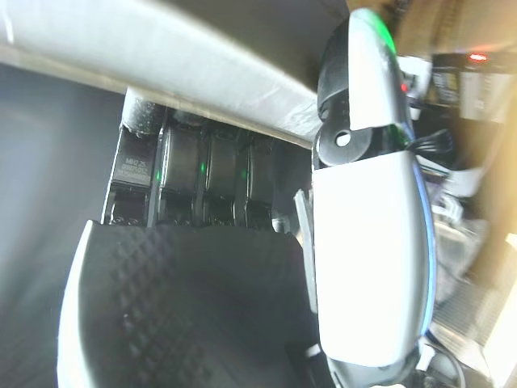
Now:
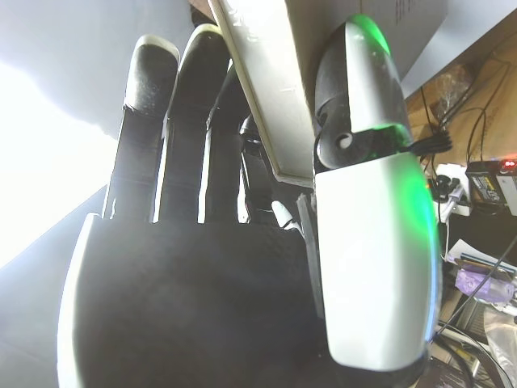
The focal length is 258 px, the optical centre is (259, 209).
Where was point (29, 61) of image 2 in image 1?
out of view
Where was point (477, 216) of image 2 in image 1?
[427, 118]
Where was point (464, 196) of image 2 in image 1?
[420, 97]
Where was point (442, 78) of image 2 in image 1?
out of view
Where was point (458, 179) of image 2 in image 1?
[417, 76]
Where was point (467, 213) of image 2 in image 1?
[416, 116]
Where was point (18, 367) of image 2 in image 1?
out of view
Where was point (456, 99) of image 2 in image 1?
out of view
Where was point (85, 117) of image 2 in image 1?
out of view
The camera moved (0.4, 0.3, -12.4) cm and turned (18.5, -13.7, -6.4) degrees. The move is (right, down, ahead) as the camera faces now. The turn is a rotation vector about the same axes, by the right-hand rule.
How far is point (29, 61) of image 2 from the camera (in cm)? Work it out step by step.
Match in image 1: out of view, so can't triangulate
Depth by eye ~ 22.3 cm
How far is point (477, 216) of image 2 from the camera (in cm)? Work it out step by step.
Match in image 1: (427, 118)
Lens distortion: too large to triangulate
Depth by eye ~ 75.4 cm
